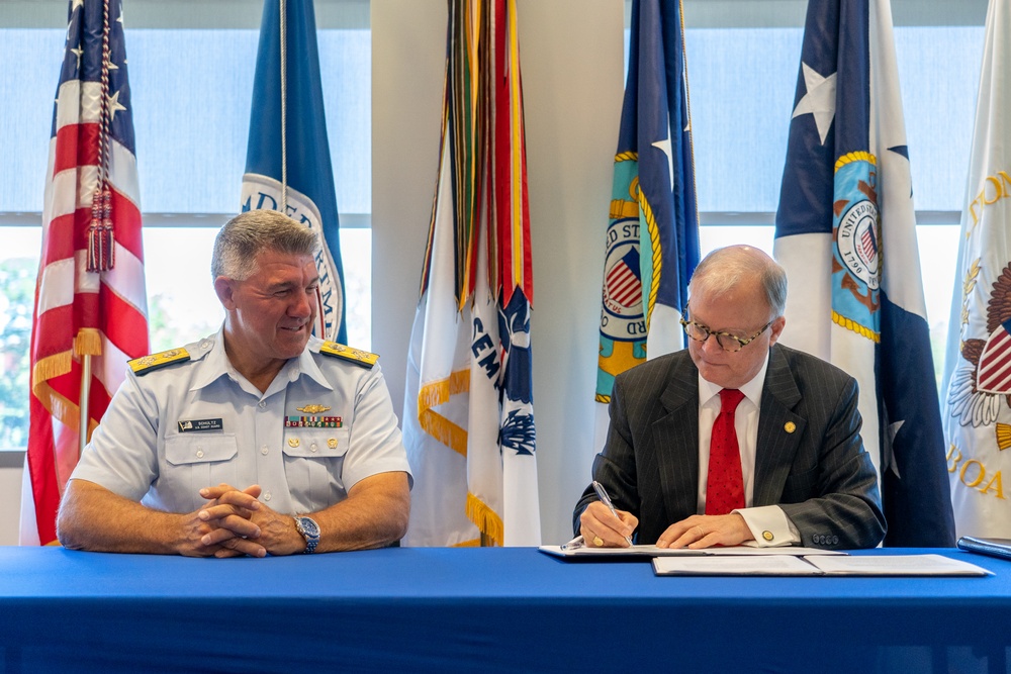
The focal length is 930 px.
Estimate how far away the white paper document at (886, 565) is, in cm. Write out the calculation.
Endpoints: (811, 564), (978, 565)
Real size ≈ 27.4 cm
Size in the image = √((978 − 811)² + (565 − 564)²) = 167 px
Depth = focal length × real size / size in the image = 930 × 27.4 / 167 = 152.6 cm
